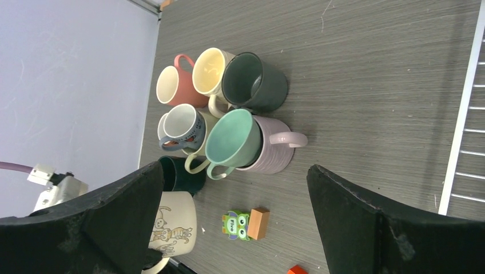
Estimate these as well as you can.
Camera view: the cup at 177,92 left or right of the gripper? left
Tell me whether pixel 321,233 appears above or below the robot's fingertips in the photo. Below
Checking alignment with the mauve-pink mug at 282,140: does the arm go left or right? right
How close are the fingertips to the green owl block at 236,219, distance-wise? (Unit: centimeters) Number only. 35.4
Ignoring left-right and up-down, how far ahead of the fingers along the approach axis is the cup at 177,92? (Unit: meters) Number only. 0.316
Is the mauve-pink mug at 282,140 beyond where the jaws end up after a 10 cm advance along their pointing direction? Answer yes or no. Yes
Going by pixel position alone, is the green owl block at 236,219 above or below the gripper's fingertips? Below
